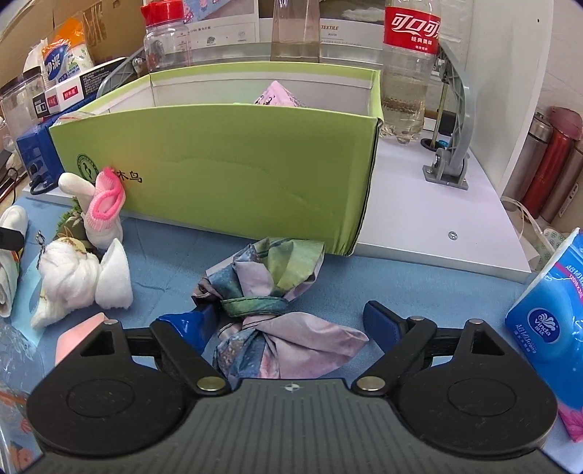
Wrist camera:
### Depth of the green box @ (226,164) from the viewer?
~5.7 inches

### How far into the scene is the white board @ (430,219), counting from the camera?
~7.9 inches

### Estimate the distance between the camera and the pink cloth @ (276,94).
~7.9 inches

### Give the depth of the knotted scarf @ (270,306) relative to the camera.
~4.6 inches

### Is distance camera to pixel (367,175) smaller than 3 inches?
no

